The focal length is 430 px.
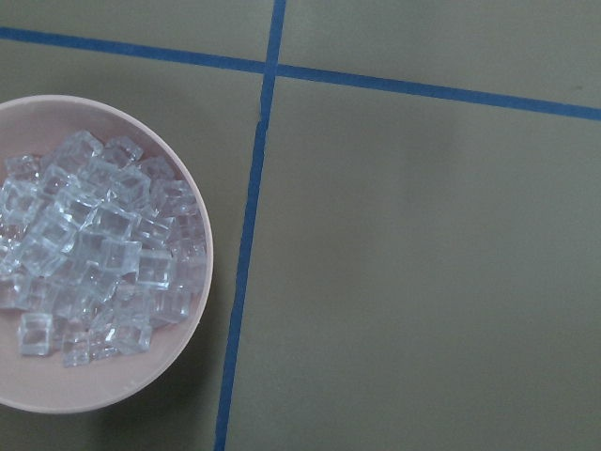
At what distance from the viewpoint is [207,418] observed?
37.6cm

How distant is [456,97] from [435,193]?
3.27 inches

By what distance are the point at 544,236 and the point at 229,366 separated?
293 mm

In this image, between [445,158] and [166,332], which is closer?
[166,332]

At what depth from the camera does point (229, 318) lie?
1.228 ft

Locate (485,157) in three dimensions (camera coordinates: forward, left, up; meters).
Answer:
(0.370, -0.157, 0.057)

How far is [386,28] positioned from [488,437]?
0.362 m

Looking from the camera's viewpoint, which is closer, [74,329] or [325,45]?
[74,329]

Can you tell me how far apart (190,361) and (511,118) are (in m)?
0.344

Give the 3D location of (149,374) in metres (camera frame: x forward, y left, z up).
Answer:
(0.281, 0.098, -0.097)

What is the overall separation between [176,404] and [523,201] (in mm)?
346

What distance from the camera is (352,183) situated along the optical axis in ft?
1.216

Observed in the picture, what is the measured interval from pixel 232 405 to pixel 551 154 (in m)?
0.348

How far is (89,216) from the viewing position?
12.31 inches

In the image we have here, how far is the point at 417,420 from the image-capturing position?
0.376 m

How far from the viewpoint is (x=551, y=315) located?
1.226ft

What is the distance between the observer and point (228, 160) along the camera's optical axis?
1.215ft

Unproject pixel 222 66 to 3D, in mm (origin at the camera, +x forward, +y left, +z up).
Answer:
(368, 67, 134)

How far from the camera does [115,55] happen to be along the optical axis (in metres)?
0.368

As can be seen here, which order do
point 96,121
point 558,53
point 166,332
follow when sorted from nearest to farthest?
point 96,121 < point 166,332 < point 558,53

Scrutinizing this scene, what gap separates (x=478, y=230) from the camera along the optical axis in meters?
0.372

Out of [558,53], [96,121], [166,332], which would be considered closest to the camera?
[96,121]

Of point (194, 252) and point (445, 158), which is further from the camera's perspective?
point (445, 158)
